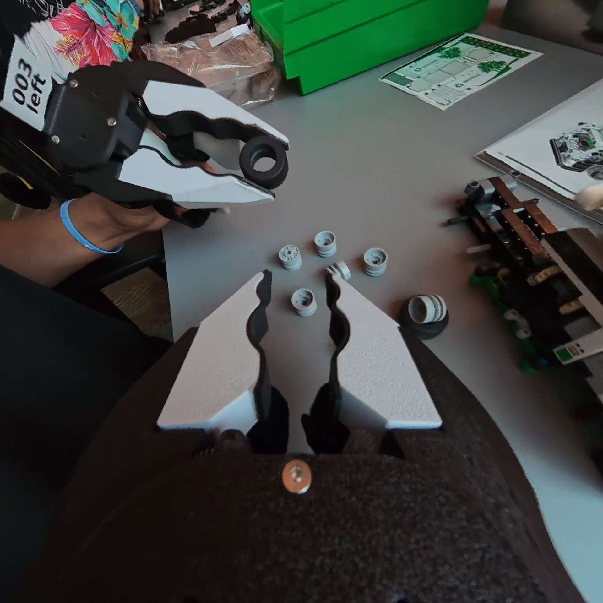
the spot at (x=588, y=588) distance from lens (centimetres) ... 11.2
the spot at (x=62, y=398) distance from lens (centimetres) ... 17.9
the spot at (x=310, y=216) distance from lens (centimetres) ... 25.0
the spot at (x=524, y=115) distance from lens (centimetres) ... 25.6
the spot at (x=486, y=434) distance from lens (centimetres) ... 6.0
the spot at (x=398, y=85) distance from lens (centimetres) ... 32.4
